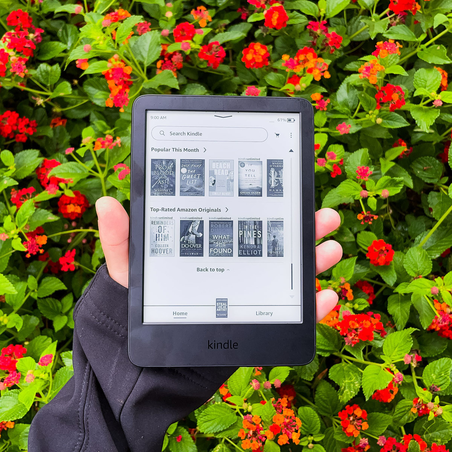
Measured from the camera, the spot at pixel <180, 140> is 0.348 metres away.
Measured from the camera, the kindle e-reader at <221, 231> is 0.348 metres away.
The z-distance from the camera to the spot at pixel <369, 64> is 0.416 metres.
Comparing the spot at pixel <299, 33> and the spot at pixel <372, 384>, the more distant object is the spot at pixel <299, 33>.
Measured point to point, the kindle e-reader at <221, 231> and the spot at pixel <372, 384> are 0.143 metres apart.
